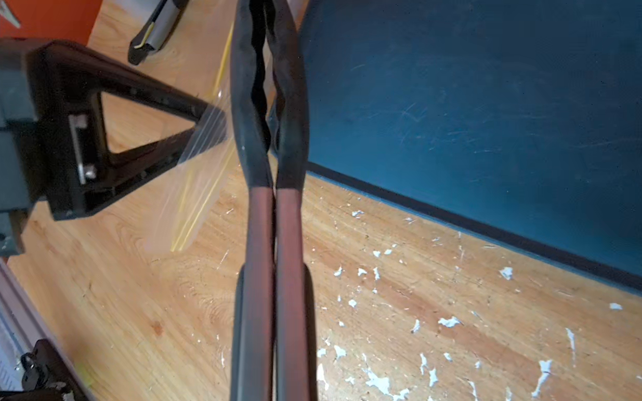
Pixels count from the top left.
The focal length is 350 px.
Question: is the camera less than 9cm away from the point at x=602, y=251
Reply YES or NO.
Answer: NO

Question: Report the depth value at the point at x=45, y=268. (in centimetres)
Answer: 44.2cm

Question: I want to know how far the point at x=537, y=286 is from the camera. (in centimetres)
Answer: 22.2cm

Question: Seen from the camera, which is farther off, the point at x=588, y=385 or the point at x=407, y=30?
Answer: The point at x=407, y=30

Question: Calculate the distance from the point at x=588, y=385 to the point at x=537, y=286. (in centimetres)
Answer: 5.2cm

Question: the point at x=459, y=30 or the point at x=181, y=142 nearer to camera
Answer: The point at x=181, y=142

